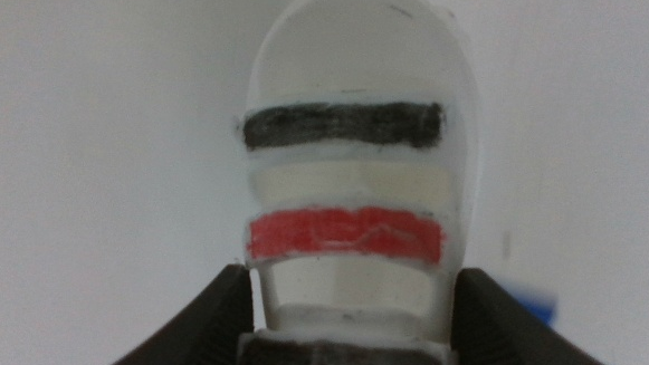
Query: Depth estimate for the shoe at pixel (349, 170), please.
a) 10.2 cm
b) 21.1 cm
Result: a) 10.2 cm
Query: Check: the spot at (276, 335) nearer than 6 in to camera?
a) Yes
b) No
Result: a) Yes
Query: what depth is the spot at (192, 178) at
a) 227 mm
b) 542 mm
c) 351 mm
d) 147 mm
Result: a) 227 mm
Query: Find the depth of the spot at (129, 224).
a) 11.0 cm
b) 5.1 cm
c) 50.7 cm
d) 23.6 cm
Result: d) 23.6 cm
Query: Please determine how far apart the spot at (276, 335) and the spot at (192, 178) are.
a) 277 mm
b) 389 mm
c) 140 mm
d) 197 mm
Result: c) 140 mm
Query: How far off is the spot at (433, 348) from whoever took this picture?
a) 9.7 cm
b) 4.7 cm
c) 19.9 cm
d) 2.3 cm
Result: a) 9.7 cm
